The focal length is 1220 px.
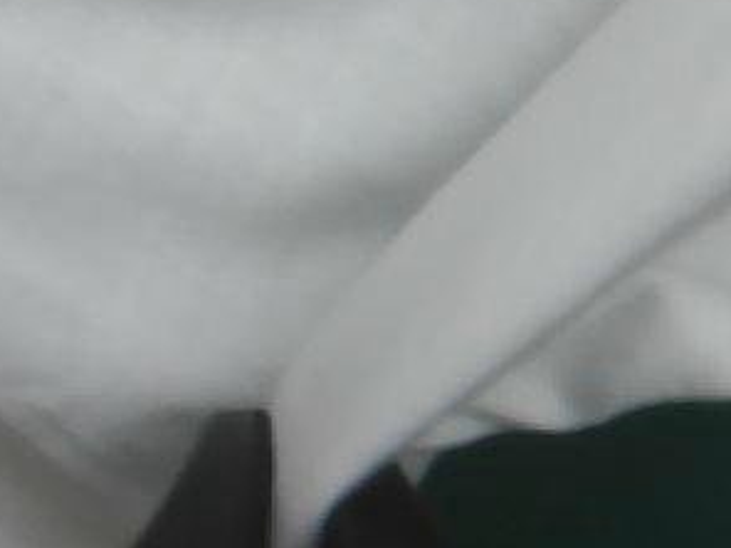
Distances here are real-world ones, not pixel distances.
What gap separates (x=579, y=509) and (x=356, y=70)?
5.9 cm

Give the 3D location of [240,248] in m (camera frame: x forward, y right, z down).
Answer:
(0.124, -0.013, -0.003)

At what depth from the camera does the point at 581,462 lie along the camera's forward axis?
0.145 metres

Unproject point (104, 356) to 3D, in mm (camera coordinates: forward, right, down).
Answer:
(120, -26, 8)

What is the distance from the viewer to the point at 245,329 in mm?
124

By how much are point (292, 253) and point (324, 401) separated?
1.8 cm

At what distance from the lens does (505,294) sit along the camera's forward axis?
116 mm

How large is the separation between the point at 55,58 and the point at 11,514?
47mm

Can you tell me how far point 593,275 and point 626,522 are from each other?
43mm

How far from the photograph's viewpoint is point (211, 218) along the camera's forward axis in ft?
0.401

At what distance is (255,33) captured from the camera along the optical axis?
0.122 meters

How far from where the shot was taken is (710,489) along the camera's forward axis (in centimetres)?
14.8

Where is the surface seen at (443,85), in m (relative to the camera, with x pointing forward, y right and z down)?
(0.126, 0.008, -0.020)

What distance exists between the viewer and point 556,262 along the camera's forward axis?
116mm

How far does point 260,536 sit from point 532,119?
5.1cm

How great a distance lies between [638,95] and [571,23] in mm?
13

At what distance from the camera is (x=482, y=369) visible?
11.4cm

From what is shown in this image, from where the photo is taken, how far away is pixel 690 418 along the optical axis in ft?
0.481
